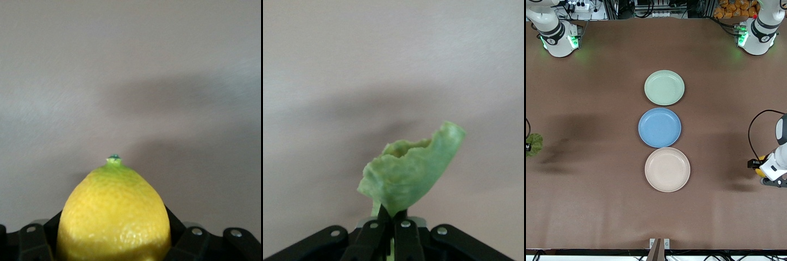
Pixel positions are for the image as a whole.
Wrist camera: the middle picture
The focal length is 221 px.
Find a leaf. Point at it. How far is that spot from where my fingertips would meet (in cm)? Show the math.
Where the fingertips would meet: at (395, 205), depth: about 16.4 cm
Leaf: at (408, 173), depth: about 13.8 cm
Forward = object depth - fingertip depth = 13.8 - 16.4 = -2.6 cm
Right of the fingertips: about 1.0 cm
Down from the fingertips: about -3.0 cm
Distance = sqrt(forward^2 + right^2 + down^2) = sqrt((-2.6)^2 + 1.0^2 + (-3.0)^2) = 4.1 cm
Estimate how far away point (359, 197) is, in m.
0.302
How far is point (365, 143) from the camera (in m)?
0.285
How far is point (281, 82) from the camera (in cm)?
27.4
